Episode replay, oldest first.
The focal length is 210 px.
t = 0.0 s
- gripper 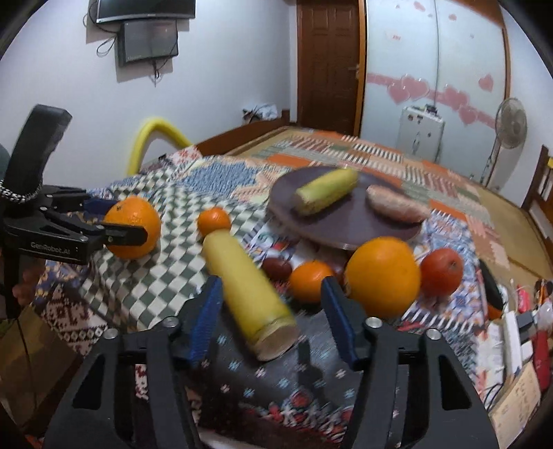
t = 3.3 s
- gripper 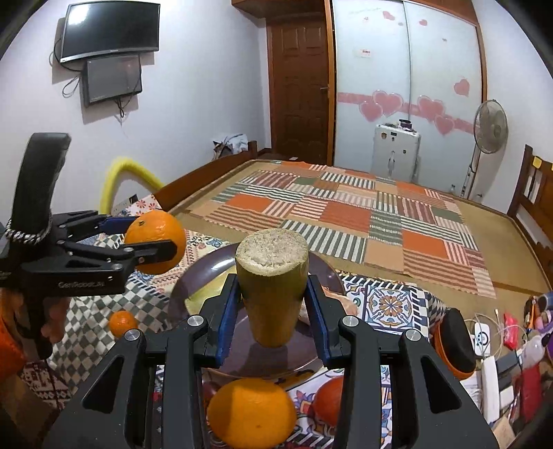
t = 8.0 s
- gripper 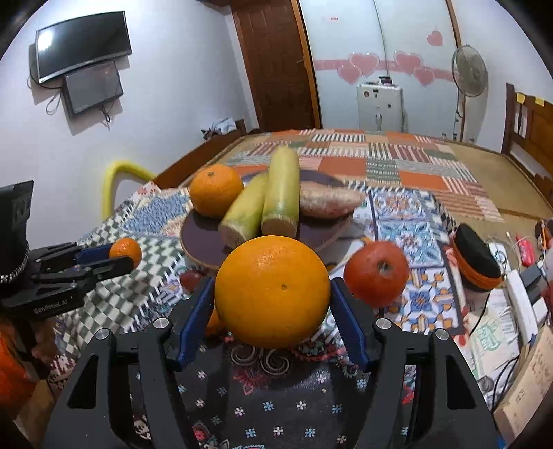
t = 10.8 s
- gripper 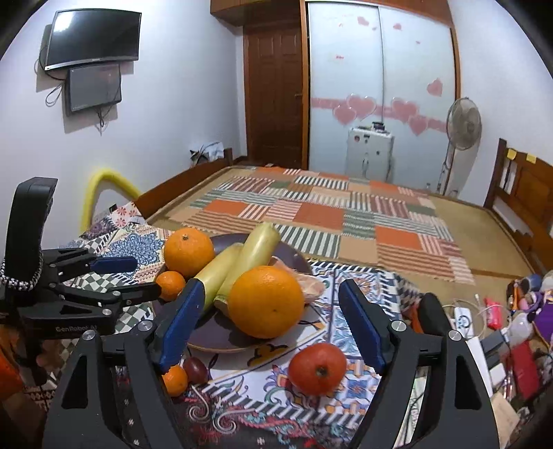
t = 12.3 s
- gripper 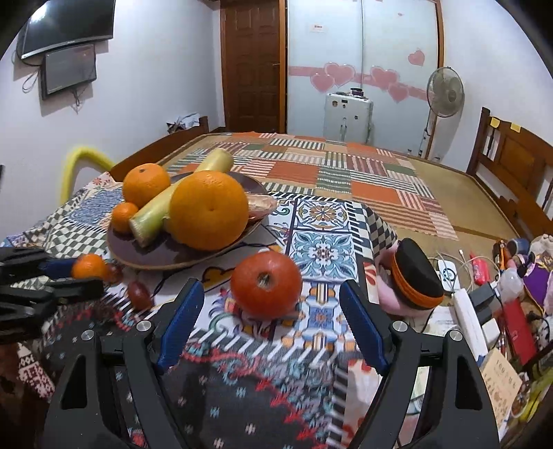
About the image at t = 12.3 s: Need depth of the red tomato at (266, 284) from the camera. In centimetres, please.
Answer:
12.5 centimetres.
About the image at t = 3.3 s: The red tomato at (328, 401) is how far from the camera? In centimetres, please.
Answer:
11.1 centimetres.
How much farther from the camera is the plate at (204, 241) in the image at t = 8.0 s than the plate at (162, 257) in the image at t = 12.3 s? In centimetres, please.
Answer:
4.2 centimetres.
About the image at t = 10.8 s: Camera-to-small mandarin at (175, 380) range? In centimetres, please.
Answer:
12.9 centimetres.
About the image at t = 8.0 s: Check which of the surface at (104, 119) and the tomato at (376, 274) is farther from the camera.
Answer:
The surface at (104, 119).
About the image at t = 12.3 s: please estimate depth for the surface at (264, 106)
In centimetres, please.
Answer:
236.6 centimetres.
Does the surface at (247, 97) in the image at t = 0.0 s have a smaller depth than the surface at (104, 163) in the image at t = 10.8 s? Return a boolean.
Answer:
False
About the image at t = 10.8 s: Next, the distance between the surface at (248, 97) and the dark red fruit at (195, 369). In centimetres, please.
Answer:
293.8 centimetres.
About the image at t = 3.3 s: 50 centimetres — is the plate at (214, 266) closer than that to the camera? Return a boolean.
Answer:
True
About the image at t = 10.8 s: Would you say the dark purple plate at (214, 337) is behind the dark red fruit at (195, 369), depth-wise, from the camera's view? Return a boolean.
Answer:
True
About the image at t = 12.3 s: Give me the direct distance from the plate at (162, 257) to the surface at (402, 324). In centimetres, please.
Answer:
18.6 centimetres.
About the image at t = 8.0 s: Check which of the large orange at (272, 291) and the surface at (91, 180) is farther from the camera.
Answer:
The surface at (91, 180).
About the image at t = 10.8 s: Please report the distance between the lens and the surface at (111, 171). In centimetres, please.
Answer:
106.4 centimetres.
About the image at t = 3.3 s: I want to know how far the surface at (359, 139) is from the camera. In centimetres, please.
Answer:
174.4 centimetres.
